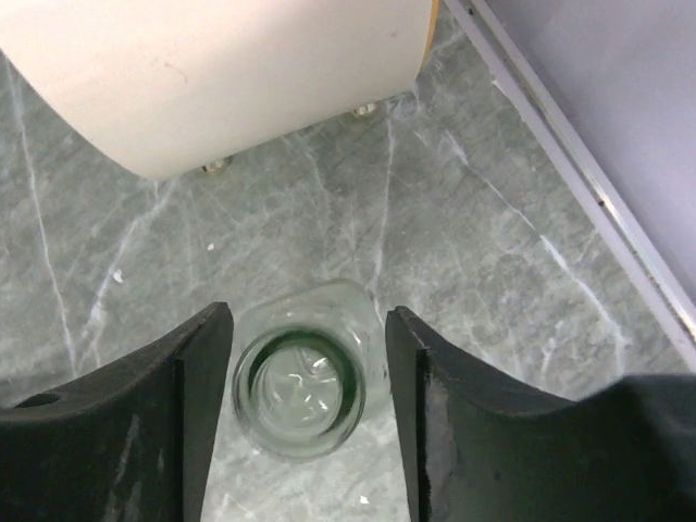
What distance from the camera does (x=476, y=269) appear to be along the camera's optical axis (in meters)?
0.365

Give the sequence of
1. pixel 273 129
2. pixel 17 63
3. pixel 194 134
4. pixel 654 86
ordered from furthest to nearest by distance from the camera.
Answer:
1. pixel 654 86
2. pixel 273 129
3. pixel 194 134
4. pixel 17 63

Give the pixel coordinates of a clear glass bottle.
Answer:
(303,382)

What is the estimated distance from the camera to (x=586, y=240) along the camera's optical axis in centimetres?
36.8

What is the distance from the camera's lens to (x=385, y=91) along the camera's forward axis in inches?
10.70

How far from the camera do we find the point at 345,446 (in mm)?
349

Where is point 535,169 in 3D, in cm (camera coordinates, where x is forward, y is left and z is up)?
(37.4, -14.6, 7.2)

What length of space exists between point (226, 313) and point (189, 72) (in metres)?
0.109

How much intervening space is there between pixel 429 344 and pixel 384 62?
16.9 cm

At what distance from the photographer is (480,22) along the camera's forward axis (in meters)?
0.395

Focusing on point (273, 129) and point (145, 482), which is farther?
point (273, 129)

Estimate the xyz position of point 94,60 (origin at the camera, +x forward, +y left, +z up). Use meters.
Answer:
(0.173, 0.097, 0.076)

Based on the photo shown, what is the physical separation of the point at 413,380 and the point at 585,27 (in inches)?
13.93

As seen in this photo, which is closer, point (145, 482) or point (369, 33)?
point (145, 482)

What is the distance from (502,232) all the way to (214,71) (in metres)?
0.253

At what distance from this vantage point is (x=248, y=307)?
359 mm

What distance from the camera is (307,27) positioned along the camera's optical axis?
191 mm

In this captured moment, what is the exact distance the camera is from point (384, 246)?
36.6cm
